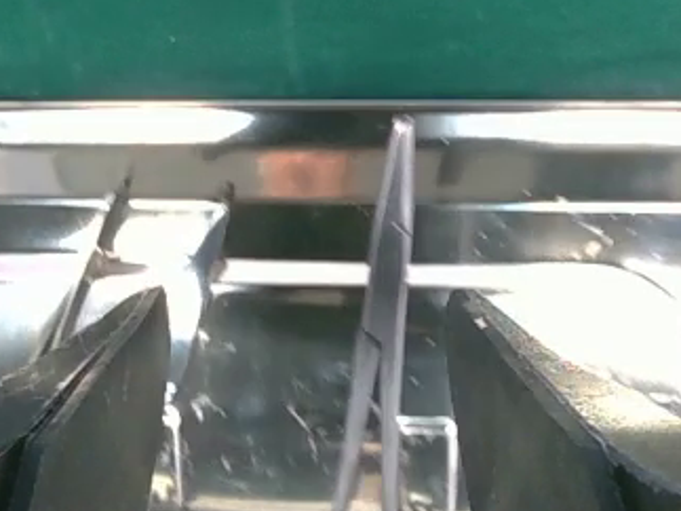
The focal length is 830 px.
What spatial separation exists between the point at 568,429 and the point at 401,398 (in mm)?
91

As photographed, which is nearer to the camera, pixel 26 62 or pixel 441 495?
pixel 26 62

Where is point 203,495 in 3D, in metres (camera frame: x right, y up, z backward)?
(-0.031, -0.053, -0.186)

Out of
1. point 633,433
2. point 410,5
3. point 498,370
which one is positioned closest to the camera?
point 633,433

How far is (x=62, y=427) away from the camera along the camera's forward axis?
0.086 meters

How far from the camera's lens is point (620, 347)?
6.61 inches

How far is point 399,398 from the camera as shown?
175 millimetres

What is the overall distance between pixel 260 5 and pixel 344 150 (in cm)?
3.1

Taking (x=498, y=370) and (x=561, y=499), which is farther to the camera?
(x=498, y=370)

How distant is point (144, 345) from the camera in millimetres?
124

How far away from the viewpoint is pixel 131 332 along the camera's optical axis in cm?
11.9

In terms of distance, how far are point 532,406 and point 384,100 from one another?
0.079 m

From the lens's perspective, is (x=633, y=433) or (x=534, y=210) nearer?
(x=633, y=433)

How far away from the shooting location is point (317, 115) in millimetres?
156

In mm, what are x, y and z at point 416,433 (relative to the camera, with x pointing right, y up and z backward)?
(16, -37, -178)

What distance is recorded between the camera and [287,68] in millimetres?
155

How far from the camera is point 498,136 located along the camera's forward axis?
155mm

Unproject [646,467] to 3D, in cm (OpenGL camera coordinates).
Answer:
(2.6, -1.8, -7.3)

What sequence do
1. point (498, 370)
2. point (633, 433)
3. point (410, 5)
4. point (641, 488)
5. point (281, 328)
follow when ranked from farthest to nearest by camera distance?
point (281, 328) > point (410, 5) > point (498, 370) > point (633, 433) > point (641, 488)

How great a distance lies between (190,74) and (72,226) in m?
0.041

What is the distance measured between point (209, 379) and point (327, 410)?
1.02 inches

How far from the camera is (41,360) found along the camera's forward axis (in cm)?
10.8

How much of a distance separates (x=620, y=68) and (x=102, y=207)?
104 millimetres
